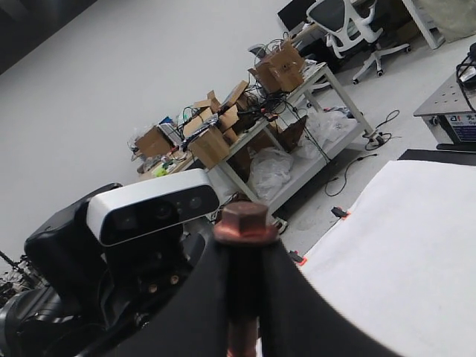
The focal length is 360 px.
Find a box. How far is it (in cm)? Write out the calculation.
Pixel: (210, 148)
Endpoints: (200, 134), (221, 159)
Size in pixels = √((221 − 200)² + (159 − 134)²) = 33 px
True size ≈ 20.5 cm
Depth = focal length × true size ÷ size in pixels = 360 × 20.5 ÷ 33 = 223.6 cm
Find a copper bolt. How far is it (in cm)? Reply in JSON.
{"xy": [242, 226], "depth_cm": 10.4}
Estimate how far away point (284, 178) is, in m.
2.540
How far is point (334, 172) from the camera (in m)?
2.574
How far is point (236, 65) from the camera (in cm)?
416.6
